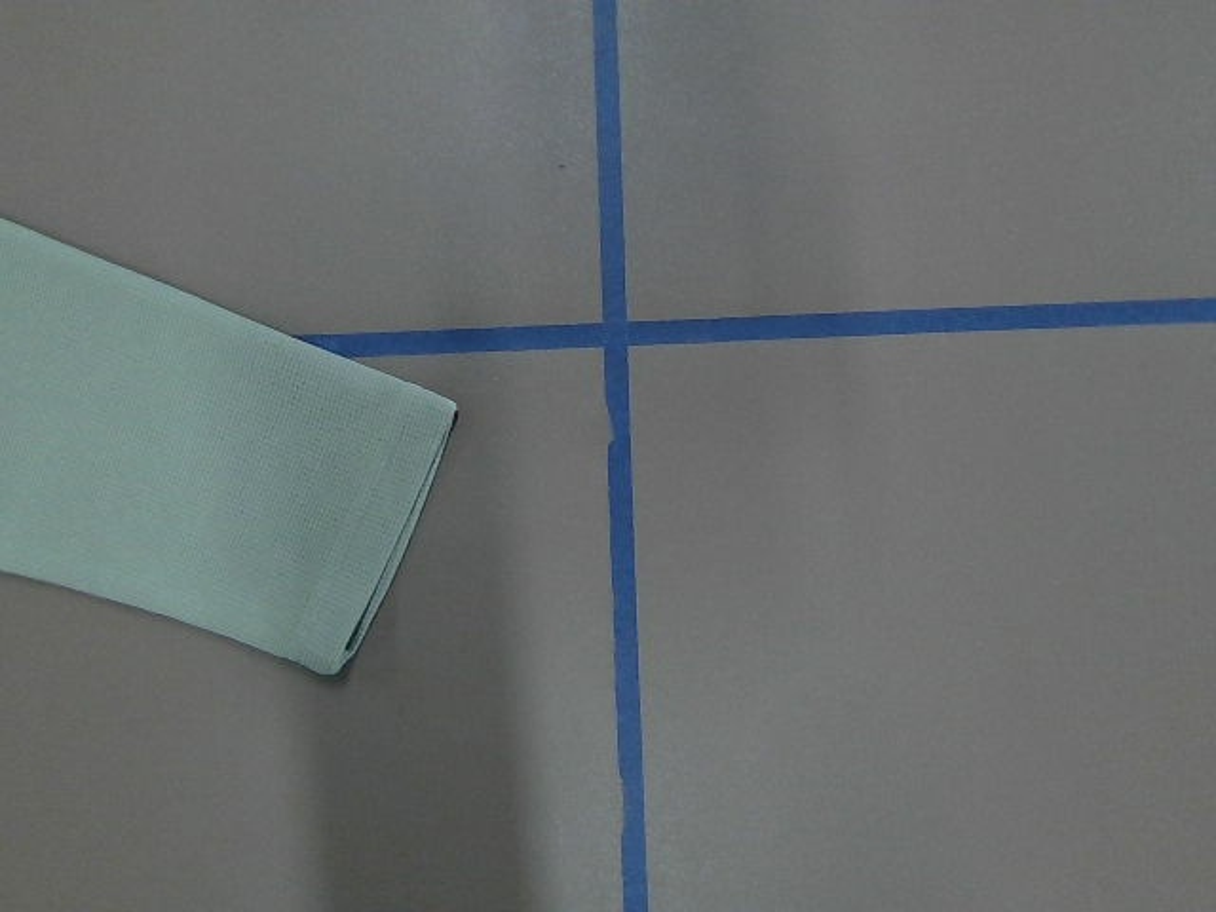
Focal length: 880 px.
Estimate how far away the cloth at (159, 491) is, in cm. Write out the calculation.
Real size ≈ 12.8 cm
Opposite edges: (116, 599), (231, 314)
Size in the image = √((231 − 116)² + (599 − 314)²) = 307 px
Distance from the camera = focal length × real size / size in the image = 880 × 12.8 / 307 = 36.7 cm
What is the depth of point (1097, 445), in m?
0.363
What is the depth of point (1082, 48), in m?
0.368
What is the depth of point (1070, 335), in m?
0.365
